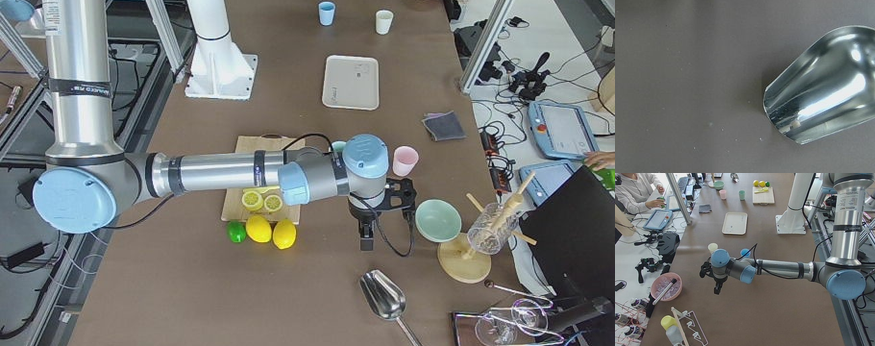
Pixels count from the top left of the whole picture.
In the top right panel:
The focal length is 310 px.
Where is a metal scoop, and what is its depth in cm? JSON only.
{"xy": [835, 85], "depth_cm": 32.2}
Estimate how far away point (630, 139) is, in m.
0.355
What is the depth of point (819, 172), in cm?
34.3
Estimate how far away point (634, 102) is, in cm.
36.1
